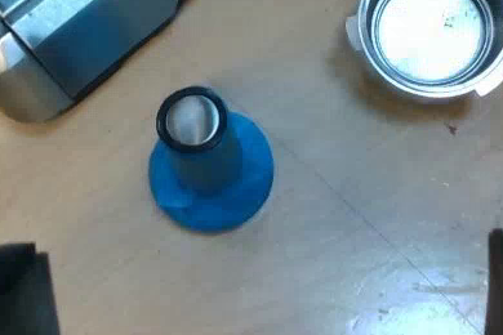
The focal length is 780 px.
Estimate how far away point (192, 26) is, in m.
0.35
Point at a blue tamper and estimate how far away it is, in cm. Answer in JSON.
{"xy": [212, 160], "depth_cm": 26.4}
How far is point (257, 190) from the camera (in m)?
0.31
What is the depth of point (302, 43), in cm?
34.2
